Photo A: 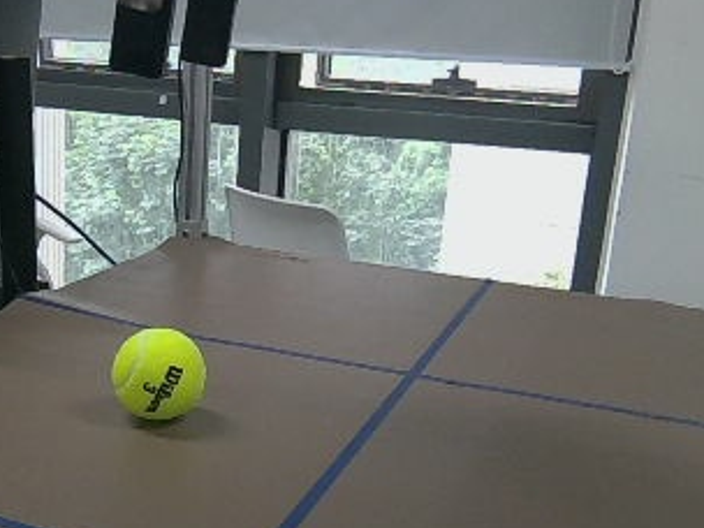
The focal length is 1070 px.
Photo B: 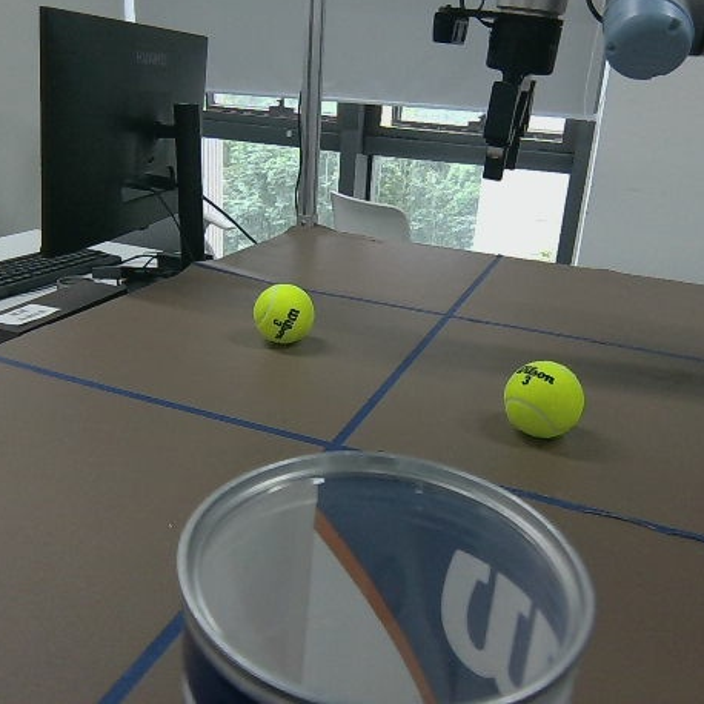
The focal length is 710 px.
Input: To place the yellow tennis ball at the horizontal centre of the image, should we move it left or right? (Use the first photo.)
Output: right
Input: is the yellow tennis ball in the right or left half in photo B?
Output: right
